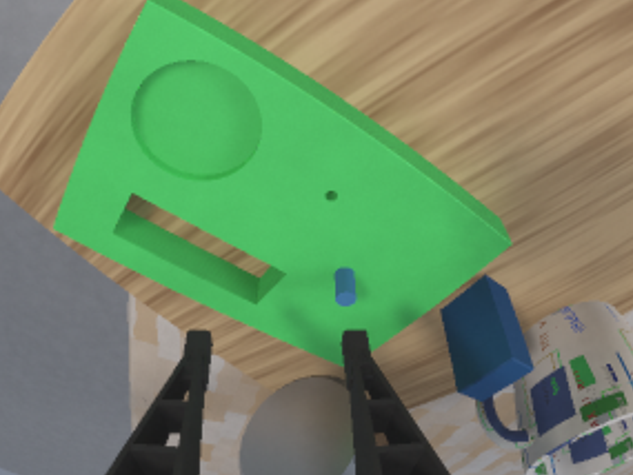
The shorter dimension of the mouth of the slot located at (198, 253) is 2.4 centimetres.
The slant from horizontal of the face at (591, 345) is 82 degrees.
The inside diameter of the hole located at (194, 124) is 4.5 centimetres.
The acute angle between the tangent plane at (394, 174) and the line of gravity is 89 degrees.
